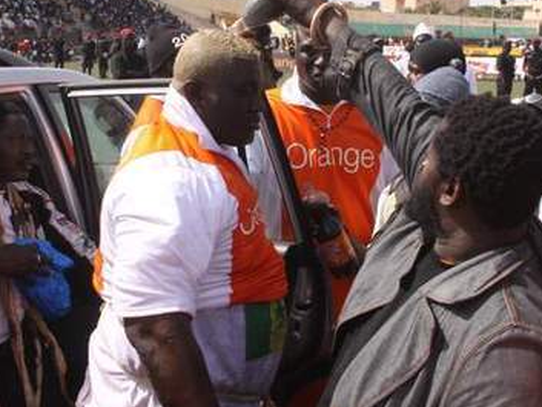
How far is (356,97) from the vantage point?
2666 millimetres

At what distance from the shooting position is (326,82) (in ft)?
10.6

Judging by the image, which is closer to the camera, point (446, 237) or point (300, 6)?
point (446, 237)

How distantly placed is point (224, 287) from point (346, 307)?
1.06ft

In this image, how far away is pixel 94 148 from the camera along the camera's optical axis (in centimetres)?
544

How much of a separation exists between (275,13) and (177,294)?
3.96 feet

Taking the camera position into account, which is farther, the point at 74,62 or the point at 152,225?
the point at 74,62

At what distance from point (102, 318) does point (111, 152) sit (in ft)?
11.1

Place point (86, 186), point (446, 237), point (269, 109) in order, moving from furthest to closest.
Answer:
point (86, 186)
point (269, 109)
point (446, 237)

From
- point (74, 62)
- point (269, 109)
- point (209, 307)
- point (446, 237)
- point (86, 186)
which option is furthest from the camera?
point (74, 62)

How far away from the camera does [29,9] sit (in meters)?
45.9

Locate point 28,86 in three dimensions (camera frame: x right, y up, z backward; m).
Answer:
(-1.07, 0.51, -3.45)

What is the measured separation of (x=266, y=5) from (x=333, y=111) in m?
0.82

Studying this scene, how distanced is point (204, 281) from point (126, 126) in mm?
2526

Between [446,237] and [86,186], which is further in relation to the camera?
[86,186]

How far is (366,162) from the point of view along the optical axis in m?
3.41

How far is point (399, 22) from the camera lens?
230 feet

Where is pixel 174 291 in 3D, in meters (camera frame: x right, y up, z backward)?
(-0.23, -0.21, -1.93)

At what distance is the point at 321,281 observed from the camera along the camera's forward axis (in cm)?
240

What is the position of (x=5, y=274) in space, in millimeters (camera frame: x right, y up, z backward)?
(-895, -240, -2644)

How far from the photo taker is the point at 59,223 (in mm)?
3209

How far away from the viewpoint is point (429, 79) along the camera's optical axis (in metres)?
4.24

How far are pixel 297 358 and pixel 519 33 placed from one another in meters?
75.4
